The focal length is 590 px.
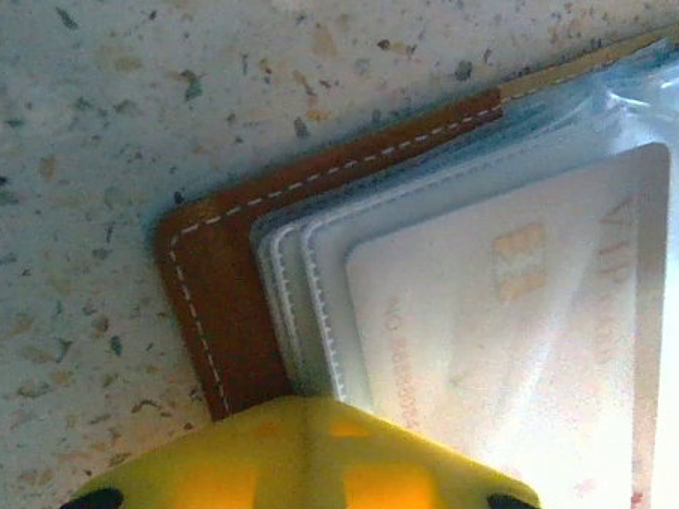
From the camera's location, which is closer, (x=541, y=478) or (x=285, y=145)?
(x=285, y=145)

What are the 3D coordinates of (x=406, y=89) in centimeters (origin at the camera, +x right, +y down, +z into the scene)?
(1.0, -2.5, 8.8)

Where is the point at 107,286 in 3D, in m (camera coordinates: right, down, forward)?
(-0.029, 0.004, 0.072)

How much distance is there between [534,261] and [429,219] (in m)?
0.02

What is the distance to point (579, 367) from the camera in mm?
111

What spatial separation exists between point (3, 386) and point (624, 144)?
0.321 feet

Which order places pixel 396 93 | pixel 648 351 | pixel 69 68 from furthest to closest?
pixel 648 351, pixel 396 93, pixel 69 68

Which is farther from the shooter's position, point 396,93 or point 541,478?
point 541,478

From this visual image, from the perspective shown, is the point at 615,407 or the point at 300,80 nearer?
the point at 300,80

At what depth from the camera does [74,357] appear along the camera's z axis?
0.07m

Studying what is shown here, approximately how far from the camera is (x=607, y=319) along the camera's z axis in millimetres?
110

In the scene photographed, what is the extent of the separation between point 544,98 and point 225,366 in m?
0.07

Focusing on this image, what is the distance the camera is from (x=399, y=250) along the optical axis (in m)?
0.08

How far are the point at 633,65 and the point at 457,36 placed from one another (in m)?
0.04

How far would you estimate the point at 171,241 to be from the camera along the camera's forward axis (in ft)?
0.24

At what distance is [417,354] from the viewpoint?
92 mm

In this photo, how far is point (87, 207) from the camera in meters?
0.07

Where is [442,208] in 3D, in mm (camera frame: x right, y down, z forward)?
(15, -7, 84)

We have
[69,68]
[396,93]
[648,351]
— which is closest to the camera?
[69,68]

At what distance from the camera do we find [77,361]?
73 millimetres

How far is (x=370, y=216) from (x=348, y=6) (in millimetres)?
28

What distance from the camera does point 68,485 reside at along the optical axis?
0.08 m

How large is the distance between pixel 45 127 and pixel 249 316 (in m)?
0.04
